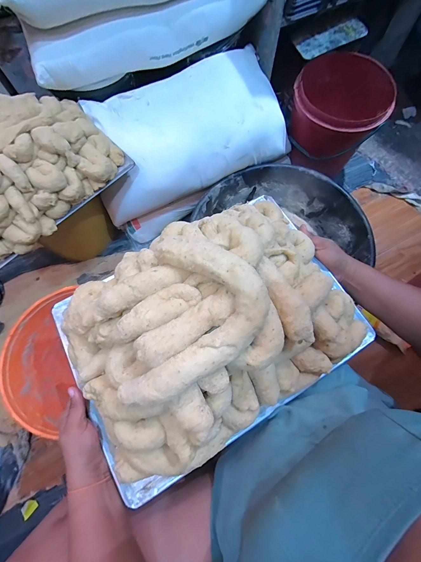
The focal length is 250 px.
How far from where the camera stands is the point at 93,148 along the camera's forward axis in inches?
24.97

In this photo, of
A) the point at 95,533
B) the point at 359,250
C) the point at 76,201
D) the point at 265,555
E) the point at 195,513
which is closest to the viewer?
the point at 265,555

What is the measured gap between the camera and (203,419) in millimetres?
283

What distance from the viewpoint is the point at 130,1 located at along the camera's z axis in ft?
2.026

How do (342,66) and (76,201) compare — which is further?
(342,66)

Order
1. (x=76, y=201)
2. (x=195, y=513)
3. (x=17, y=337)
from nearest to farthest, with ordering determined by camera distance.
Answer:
(x=195, y=513)
(x=17, y=337)
(x=76, y=201)

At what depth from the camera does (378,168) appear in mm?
1028

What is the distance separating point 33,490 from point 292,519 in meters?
0.853

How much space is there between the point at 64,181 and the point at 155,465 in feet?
1.974

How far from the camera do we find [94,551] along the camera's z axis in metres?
0.294

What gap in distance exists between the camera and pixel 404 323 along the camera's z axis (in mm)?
409

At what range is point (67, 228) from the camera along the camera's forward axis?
30.34 inches

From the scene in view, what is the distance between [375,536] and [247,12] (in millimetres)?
1148

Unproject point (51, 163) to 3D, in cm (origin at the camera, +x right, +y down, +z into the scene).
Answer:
(-36.7, -27.1, 58.3)

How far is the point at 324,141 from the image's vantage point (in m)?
0.805

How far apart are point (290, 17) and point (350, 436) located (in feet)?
3.689

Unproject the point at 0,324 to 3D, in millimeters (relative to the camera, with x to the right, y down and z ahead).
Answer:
(-711, 147, 856)

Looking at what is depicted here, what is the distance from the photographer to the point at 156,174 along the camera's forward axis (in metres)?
0.744

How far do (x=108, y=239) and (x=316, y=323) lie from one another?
80.8 cm

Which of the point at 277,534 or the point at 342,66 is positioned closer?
the point at 277,534

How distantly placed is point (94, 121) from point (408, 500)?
37.78 inches

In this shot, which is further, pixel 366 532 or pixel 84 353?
pixel 84 353

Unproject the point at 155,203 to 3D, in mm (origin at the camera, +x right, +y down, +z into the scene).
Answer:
(-174, -244, 800)
